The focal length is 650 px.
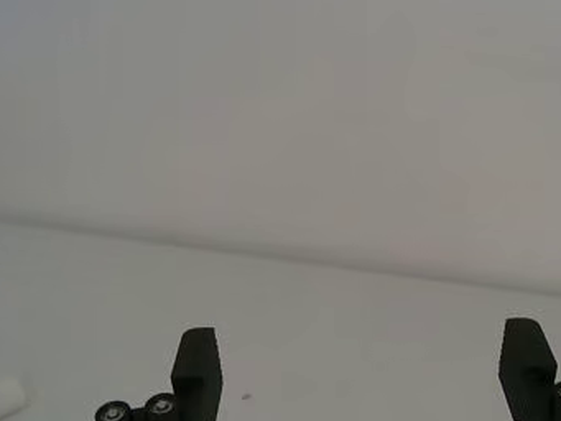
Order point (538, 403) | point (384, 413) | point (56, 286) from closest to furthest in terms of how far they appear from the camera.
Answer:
point (538, 403), point (384, 413), point (56, 286)

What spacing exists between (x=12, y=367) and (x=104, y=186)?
0.187 m

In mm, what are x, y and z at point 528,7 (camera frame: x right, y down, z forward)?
(153, -125, 401)

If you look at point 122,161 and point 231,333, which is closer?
point 231,333

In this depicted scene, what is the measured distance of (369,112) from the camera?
45.5 cm

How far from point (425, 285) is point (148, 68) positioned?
0.831 feet

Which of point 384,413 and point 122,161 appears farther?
point 122,161

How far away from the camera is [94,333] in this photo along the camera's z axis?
417mm

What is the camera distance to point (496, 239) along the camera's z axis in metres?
0.469

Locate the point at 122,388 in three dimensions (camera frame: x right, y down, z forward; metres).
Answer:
(-0.090, 0.103, 0.371)

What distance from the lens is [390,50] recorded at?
433 mm

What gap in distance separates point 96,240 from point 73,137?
0.268ft

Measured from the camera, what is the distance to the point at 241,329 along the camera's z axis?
0.420 meters

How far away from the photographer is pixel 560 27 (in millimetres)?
400

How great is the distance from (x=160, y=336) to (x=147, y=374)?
0.036 meters

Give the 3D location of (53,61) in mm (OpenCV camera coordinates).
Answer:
(-164, -107, 499)

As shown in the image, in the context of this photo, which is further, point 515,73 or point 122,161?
point 122,161

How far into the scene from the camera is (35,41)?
49.5 cm

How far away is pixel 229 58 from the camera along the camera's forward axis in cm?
46.5

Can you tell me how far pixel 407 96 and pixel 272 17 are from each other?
0.340 feet

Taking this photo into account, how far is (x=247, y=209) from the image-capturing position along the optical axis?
0.512 metres

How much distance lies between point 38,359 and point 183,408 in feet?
0.914

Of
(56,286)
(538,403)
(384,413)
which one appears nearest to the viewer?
(538,403)
